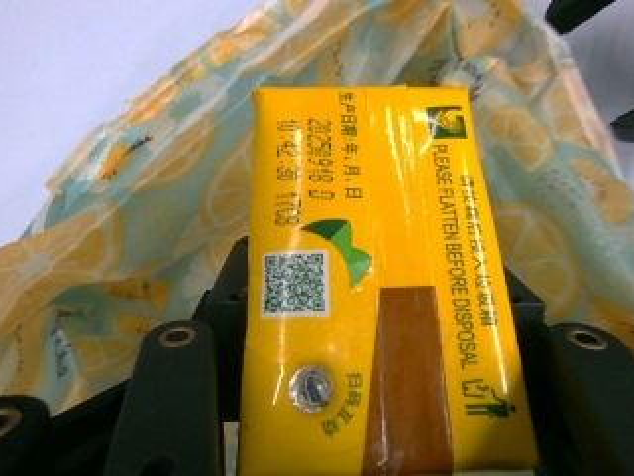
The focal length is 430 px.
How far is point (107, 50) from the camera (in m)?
0.263
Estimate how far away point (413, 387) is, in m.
0.066
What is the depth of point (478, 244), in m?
0.075
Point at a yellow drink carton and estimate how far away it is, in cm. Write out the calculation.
Location: (379, 288)
Endpoints: (248, 281), (504, 281)
Size in the image = 504 − 248 = 256 px
True size ≈ 4.3 cm
Depth = focal length × true size / size in the image = 430 × 4.3 / 256 = 7.2 cm
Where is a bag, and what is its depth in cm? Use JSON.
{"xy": [135, 229], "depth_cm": 12.9}
